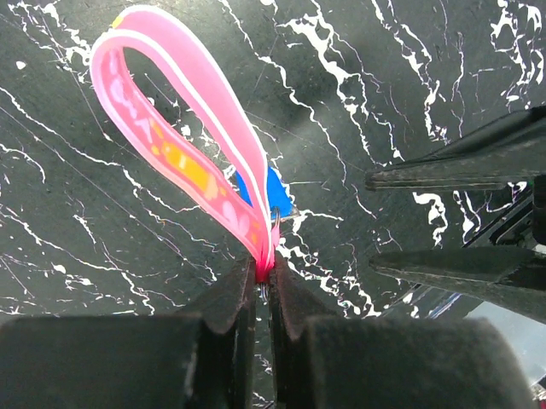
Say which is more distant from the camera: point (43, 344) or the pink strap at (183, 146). pink strap at (183, 146)
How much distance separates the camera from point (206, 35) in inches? 8.7
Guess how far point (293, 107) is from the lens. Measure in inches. 10.3
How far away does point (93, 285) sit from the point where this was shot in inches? 10.8
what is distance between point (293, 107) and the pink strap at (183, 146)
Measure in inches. 7.2
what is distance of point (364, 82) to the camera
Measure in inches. 10.7
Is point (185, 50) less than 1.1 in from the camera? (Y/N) N
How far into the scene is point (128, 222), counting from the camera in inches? 10.2
